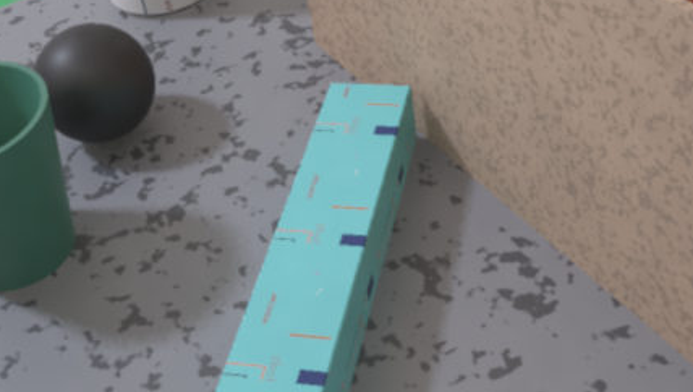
Question: How far off is the box at (x=319, y=279) from whoever took this picture?
Answer: 483 mm

Question: Camera-to-pixel (x=531, y=15) range?
Answer: 451 mm

Question: What depth does the camera see pixel (x=335, y=287) at?
Answer: 479 mm

Question: what depth is pixel (x=620, y=272) at
Answer: 486 mm

Question: At what distance from the camera does pixel (x=339, y=253) appear?
Answer: 493 mm

Question: distance camera pixel (x=348, y=25)
Answer: 619 mm

Question: What distance separates pixel (x=348, y=25) from the box at (x=319, y=279)?
Answer: 190 mm

